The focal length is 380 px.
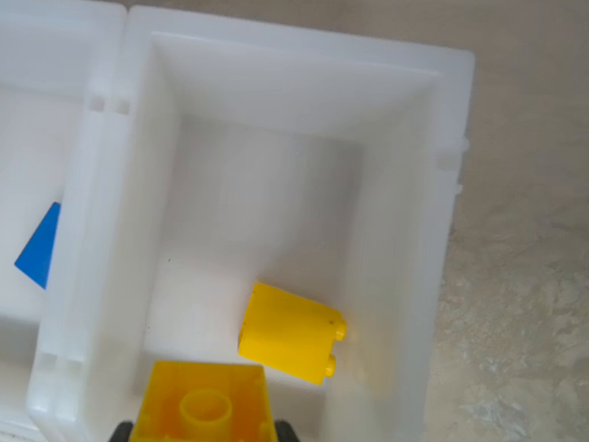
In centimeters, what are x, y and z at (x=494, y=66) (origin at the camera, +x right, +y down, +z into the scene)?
(10.0, -7.5, 23.3)

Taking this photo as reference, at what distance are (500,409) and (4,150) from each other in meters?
0.295

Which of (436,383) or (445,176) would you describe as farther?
(436,383)

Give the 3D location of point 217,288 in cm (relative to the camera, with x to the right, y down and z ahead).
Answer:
(-4.2, 3.4, 20.1)

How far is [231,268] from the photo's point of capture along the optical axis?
0.666ft

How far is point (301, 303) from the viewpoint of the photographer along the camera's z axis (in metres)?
0.176

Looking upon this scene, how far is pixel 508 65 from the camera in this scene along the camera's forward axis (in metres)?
0.234

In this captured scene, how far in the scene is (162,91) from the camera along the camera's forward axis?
6.14 inches

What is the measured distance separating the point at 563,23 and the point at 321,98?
5.96 inches

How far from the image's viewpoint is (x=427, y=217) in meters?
0.139

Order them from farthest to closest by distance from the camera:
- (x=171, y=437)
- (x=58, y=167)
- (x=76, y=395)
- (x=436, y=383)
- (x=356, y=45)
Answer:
(x=436, y=383)
(x=58, y=167)
(x=356, y=45)
(x=76, y=395)
(x=171, y=437)

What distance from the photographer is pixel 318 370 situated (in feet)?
0.574

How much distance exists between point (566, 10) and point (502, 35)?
0.110 ft

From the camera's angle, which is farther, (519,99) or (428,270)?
(519,99)

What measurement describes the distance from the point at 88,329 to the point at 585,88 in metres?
0.264

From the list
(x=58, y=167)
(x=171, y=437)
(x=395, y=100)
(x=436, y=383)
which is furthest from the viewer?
(x=436, y=383)

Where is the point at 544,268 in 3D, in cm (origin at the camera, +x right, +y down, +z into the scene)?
(12.0, 2.3, 22.7)

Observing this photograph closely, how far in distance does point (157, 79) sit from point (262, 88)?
0.044 meters

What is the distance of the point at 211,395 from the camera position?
3.46 inches

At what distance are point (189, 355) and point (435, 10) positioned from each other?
0.218 metres

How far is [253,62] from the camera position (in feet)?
0.470

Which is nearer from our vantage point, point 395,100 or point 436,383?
point 395,100

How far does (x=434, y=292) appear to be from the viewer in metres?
0.138
